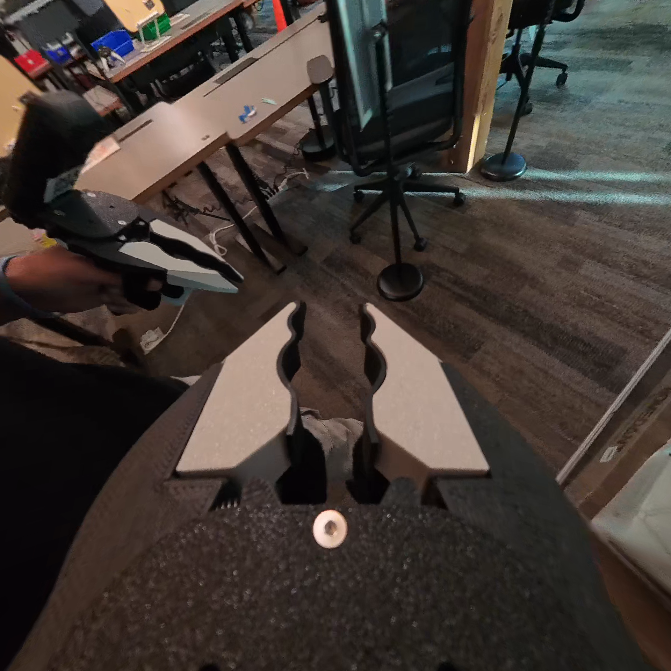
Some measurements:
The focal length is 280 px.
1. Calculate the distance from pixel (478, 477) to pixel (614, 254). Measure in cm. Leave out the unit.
178.5
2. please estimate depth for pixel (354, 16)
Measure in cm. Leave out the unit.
64.5
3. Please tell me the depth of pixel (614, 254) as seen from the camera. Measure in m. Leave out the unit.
1.283
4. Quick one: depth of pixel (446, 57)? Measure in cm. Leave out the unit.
101.0
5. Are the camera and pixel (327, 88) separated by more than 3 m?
No.
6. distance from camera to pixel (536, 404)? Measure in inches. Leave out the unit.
42.6
